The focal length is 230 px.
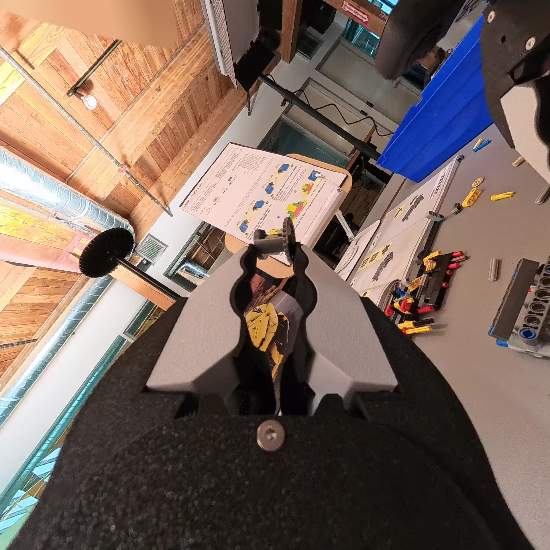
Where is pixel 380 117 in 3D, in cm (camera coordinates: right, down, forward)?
(205.4, -306.3, 449.0)

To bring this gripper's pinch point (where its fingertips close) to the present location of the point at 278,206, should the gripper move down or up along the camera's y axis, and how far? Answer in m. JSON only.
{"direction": "up", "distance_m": 0.171}

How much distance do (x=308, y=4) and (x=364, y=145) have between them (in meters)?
5.612

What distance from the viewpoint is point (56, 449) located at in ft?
12.794

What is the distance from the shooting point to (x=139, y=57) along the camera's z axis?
2.597 m

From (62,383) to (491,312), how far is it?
5022 mm

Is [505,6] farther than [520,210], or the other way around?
[520,210]

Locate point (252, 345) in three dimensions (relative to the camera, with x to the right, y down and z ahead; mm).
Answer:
(-44, 136, 447)

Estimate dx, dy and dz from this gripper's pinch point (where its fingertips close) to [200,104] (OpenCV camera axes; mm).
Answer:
(-1254, -2848, 3726)

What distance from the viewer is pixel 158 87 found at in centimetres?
289.4

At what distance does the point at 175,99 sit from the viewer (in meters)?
2.912

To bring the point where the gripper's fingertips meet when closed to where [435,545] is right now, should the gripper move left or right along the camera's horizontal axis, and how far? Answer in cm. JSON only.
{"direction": "right", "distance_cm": 2.6}

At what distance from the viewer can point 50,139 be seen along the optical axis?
229.5 centimetres

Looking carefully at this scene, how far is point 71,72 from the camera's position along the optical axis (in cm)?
214.1

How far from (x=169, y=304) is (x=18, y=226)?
1400mm

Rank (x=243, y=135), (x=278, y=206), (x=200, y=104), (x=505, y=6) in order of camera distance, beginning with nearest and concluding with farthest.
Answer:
(x=505, y=6)
(x=278, y=206)
(x=200, y=104)
(x=243, y=135)

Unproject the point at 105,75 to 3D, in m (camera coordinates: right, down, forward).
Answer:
(-1.762, -2.078, 2.404)

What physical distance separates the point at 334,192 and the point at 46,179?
2232mm

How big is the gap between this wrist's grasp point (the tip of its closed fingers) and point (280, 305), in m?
0.383

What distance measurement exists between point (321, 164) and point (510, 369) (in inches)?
23.96

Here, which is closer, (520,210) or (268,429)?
(268,429)

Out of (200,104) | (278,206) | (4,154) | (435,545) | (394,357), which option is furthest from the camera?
(200,104)

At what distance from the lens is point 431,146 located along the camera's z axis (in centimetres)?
43.0

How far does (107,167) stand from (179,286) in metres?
2.012

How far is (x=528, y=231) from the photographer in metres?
0.189

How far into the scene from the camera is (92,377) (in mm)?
3836
